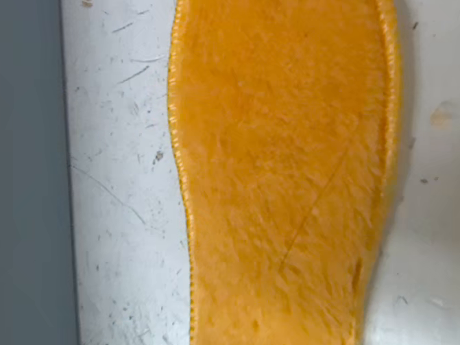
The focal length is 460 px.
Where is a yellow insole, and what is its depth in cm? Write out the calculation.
Location: (284, 73)
Edges: (182, 192), (389, 192)
Size in pixels = 389 - 182 = 207 px
Actual size ≈ 6.8 cm
Distance from the camera = focal length × actual size / size in pixels = 460 × 6.8 / 207 = 15.1 cm
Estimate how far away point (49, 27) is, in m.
0.176
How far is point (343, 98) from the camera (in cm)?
13.7
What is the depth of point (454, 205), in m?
0.132
